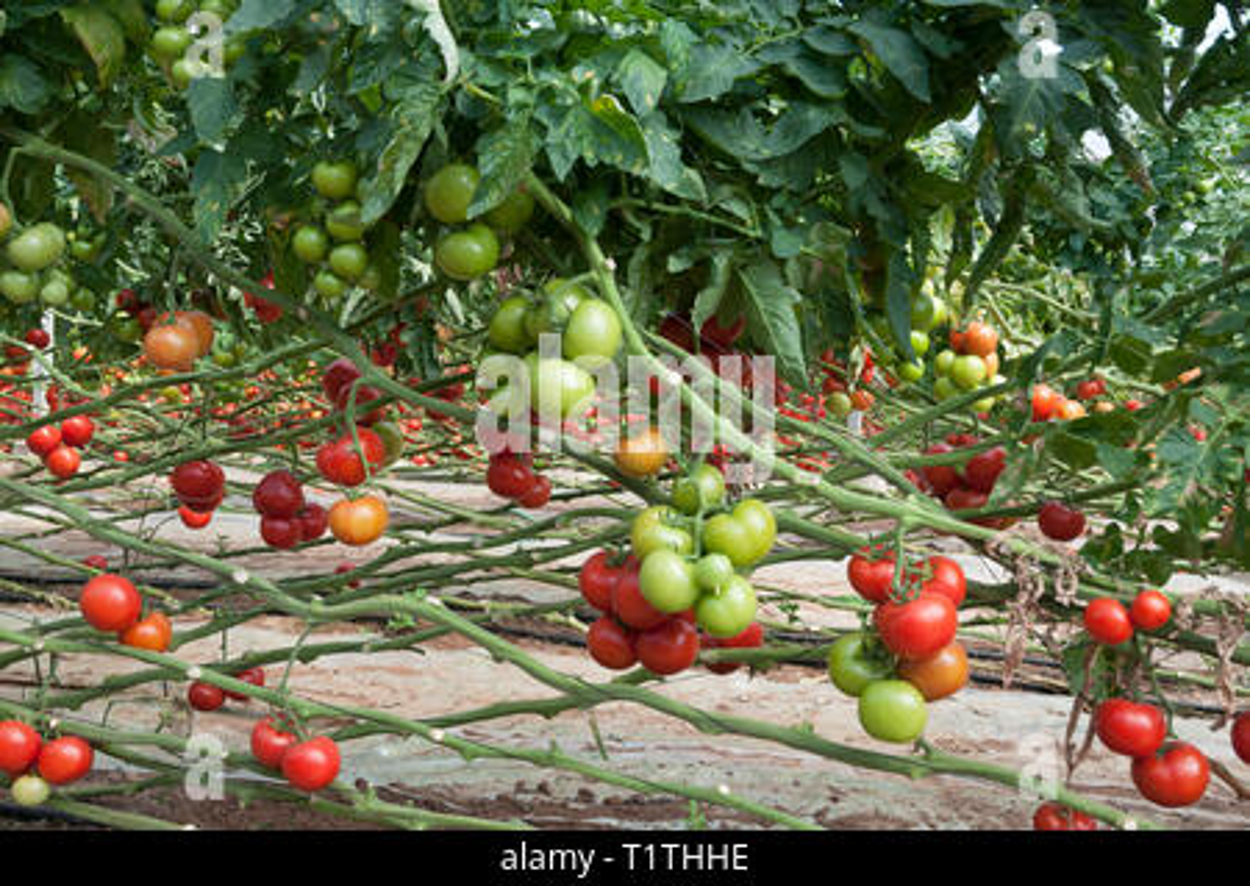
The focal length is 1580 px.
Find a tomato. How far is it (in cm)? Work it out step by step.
Pixel: (918, 626)
Opposite edges: (879, 631), (956, 617)
Span in the image = √((956 − 879)² + (631 − 617)²) = 78 px
True span ≈ 6.7 cm
Depth = focal length × true span / span in the image = 1580 × 6.7 / 78 = 135.7 cm
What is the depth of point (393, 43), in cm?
127.4
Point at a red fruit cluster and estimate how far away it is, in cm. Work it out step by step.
Pixel: (287, 512)
Opposite edges: (262, 479), (309, 540)
Span in the image = √((309 − 262)² + (540 − 479)²) = 77 px
True span ≈ 10.0 cm
Depth = focal length × true span / span in the image = 1580 × 10.0 / 77 = 205.2 cm
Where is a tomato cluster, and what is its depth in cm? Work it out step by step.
Pixel: (901, 642)
Opposite edges: (887, 740), (912, 565)
Span in the image = √((912 − 887)² + (740 − 565)²) = 177 px
True span ≈ 15.4 cm
Depth = focal length × true span / span in the image = 1580 × 15.4 / 177 = 137.5 cm
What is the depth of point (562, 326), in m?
1.335
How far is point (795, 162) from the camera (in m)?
1.395
